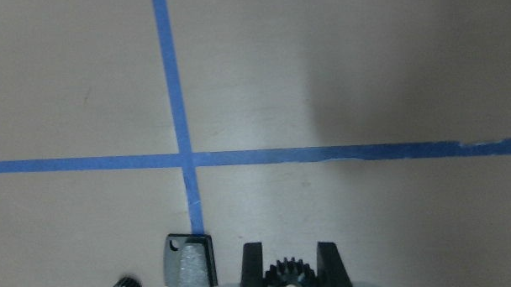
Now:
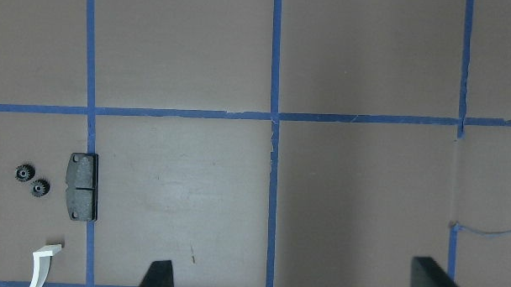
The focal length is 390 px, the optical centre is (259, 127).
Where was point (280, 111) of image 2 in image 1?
out of view
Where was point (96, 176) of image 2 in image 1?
[213, 276]
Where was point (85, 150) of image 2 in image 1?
[188, 230]
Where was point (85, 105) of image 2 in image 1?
[175, 150]
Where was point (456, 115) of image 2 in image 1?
out of view
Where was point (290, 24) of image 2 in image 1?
out of view
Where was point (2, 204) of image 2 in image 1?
out of view
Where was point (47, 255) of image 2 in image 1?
out of view
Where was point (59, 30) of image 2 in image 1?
[108, 19]
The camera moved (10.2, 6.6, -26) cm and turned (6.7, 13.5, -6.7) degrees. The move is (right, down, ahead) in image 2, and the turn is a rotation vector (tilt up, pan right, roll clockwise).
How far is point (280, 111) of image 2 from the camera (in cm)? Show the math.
In image 1: out of view, so can't triangulate
Depth ≈ 50.8 cm
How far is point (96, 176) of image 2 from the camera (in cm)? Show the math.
In image 1: (213, 276)
Lens distortion: small
Without the rotation = (213, 276) rotated by (-6.7, -13.5, 6.7) degrees = (87, 330)
Parallax in y = 330 - 176 = 154 px
Pixels from centre = 330 - 127 = 203 px
Depth = (focal length * move down - pixels from centre * move ahead) / parallax = (390 * 6.6 - 203 * (-26)) / 154 = (2574 - (-5278)) / 154 = 7852 / 154 = 51.0 cm
